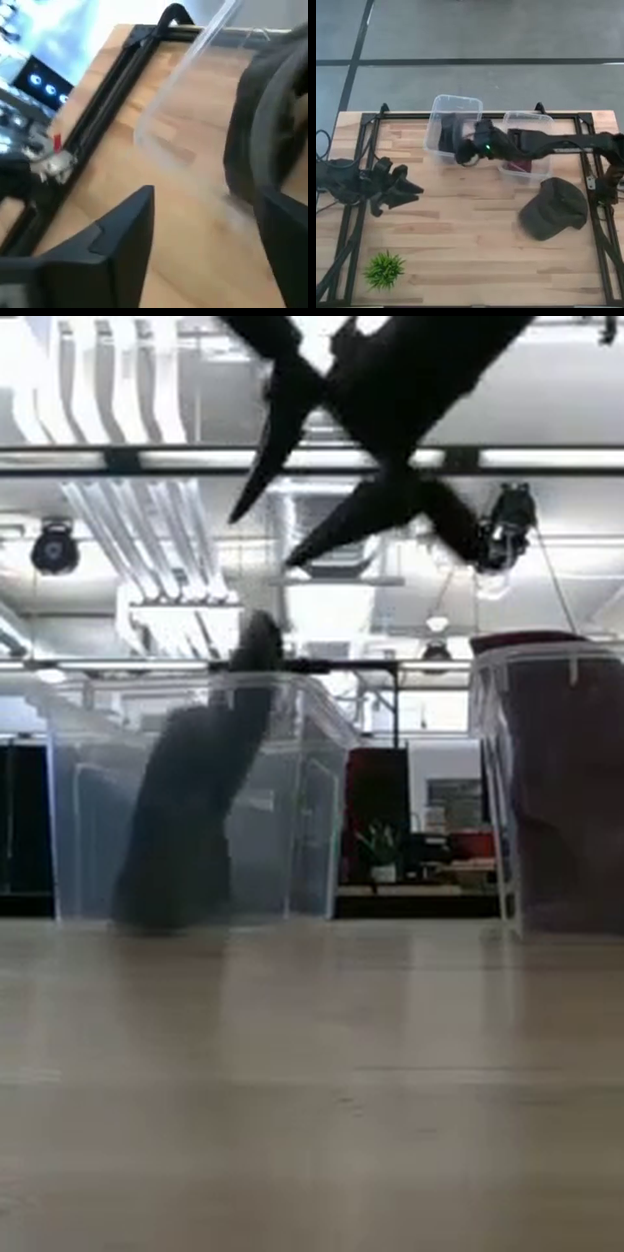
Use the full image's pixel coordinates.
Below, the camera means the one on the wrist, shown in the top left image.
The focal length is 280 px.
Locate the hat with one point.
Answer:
[279, 111]

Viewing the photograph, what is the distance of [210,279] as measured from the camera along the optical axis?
0.320 metres

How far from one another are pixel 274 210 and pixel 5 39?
4.453 meters

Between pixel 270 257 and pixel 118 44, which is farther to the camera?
pixel 118 44

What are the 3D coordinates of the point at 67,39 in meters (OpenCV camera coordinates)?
(-0.881, -1.194, 2.984)

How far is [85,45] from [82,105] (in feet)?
7.670

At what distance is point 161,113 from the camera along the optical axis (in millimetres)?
480

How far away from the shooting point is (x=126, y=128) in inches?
20.32

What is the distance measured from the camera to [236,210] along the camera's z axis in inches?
13.17

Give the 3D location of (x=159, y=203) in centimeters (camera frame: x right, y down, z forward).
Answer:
(0.9, 7.2, 40.6)

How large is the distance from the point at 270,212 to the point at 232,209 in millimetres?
264

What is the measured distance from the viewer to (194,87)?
461mm

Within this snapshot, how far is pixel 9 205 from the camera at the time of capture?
0.609m

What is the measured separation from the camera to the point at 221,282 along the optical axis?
31.1 cm

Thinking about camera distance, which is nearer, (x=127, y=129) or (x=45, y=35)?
(x=127, y=129)

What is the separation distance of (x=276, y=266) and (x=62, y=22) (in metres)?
3.650

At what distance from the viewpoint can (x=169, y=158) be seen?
43.1 cm
